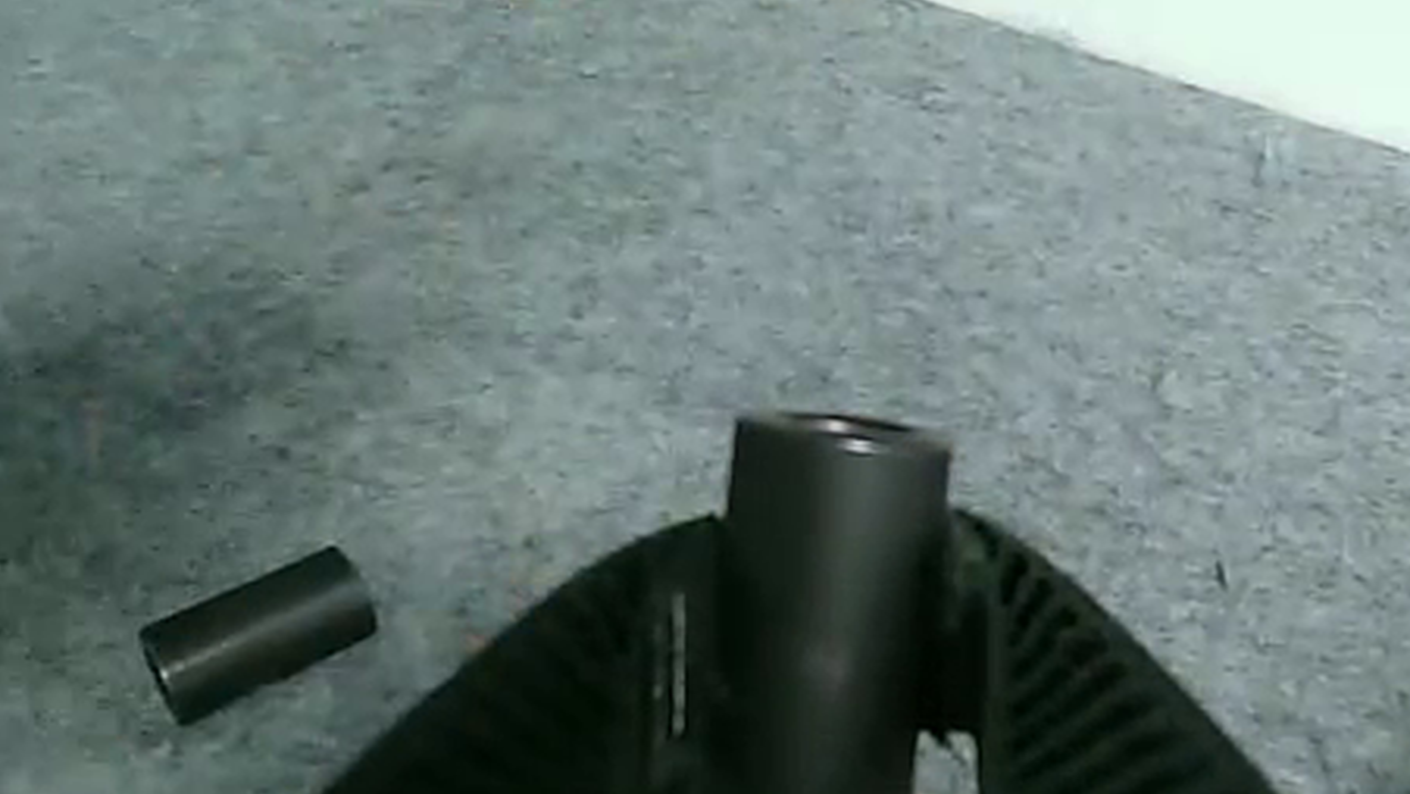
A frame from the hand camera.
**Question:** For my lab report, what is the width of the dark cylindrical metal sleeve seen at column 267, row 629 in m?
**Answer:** 0.016

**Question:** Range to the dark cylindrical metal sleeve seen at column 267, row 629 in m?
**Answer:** 0.234

